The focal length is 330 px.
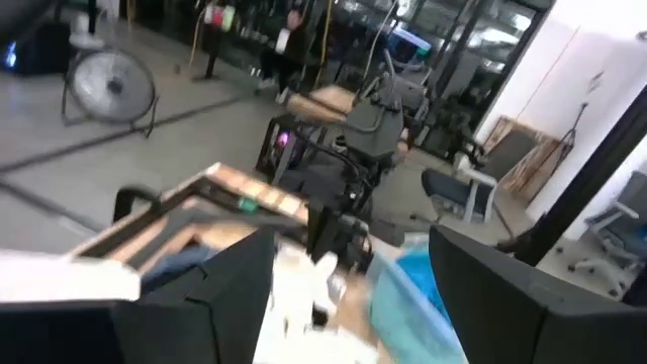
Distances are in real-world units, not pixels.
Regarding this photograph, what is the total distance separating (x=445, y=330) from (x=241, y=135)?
308.3cm

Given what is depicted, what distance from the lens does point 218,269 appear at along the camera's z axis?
0.241 feet

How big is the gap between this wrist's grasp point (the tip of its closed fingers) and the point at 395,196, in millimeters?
3300

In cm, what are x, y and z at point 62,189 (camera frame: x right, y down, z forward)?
(-150.1, 2.4, 184.6)

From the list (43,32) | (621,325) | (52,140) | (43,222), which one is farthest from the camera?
(43,32)

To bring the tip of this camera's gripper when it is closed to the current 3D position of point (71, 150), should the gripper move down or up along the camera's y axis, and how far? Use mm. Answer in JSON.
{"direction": "up", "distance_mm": 256}

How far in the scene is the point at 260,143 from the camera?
330.7 cm

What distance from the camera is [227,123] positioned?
346.7 centimetres

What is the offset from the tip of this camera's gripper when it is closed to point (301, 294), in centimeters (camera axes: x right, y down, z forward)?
(-4.6, 14.4, 37.7)

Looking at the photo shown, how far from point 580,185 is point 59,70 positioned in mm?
3920

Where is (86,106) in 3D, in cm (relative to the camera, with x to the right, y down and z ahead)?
(-178.4, -58.6, 241.8)

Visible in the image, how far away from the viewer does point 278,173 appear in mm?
2213

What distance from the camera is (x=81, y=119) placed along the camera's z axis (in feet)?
8.365

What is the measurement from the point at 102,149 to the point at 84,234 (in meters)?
0.920

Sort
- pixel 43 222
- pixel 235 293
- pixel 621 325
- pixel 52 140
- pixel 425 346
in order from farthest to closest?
pixel 52 140 → pixel 43 222 → pixel 425 346 → pixel 235 293 → pixel 621 325

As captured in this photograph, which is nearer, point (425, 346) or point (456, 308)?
point (456, 308)

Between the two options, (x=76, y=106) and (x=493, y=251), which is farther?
(x=76, y=106)

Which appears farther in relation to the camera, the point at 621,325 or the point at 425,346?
the point at 425,346

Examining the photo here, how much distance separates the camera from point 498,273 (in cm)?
7.2

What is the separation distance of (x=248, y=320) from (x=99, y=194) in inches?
88.56

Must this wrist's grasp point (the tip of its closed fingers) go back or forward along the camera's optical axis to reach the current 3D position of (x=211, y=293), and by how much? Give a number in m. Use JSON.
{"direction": "back", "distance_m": 0.047}

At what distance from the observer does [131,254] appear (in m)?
0.558

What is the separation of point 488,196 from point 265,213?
2.013 metres

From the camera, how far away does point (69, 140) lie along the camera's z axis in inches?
89.06

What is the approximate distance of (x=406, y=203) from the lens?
3271 mm

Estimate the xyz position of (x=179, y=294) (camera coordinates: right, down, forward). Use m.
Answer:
(-0.028, 0.021, 0.062)

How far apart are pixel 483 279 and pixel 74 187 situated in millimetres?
2359
